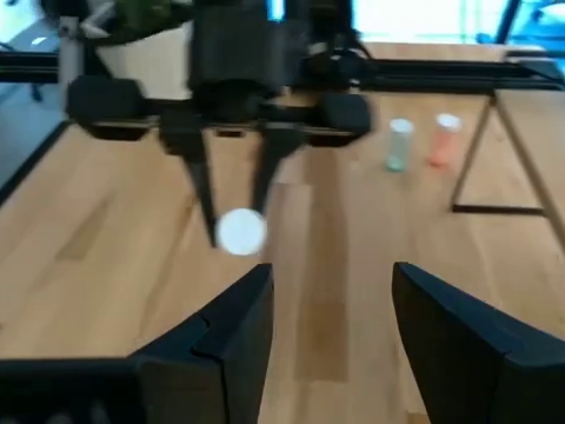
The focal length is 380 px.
In the pointing direction, the distance still to close between the jaws and the white cap at pixel (241, 225) is 81 millimetres.
Measured sideways from the fingers, the position of the white cap at pixel (241, 225) is 42 millimetres to the left.
